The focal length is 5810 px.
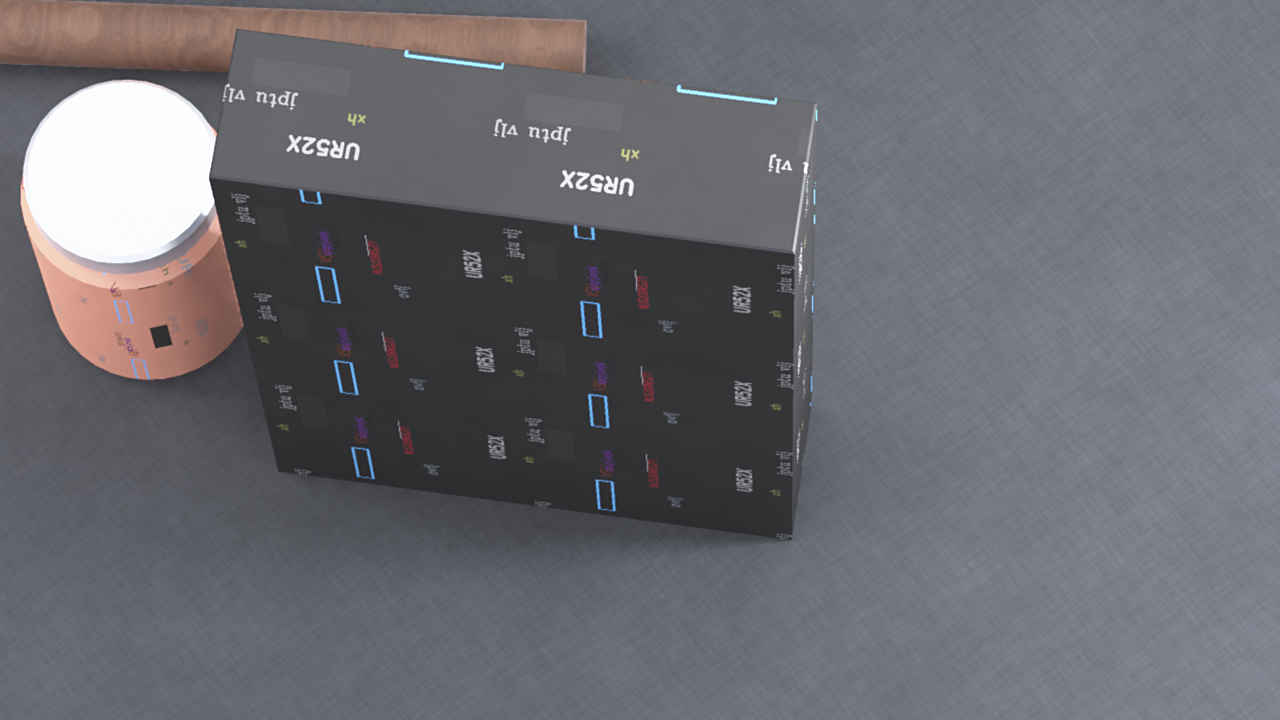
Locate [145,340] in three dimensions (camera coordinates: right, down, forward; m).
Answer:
(-0.181, -0.007, 2.132)

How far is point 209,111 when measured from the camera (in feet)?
7.26

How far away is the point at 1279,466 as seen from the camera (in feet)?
7.07

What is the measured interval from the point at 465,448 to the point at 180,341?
118 millimetres

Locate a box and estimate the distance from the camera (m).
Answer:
(523, 280), 1.937 m

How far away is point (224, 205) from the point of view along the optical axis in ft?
6.28

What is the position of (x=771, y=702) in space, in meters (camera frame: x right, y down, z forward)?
(0.048, 0.125, 2.127)

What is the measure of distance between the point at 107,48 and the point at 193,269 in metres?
0.15

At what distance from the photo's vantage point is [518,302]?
1957mm

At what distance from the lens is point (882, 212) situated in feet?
7.20

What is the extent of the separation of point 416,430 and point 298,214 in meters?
0.20

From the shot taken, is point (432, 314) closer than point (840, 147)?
Yes

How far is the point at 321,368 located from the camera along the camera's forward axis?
2048mm

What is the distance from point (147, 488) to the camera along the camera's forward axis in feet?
7.09

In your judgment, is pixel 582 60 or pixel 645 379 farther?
pixel 582 60

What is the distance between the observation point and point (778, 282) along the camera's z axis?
1904mm

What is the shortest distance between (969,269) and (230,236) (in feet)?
1.18

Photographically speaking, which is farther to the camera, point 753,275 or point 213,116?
point 213,116
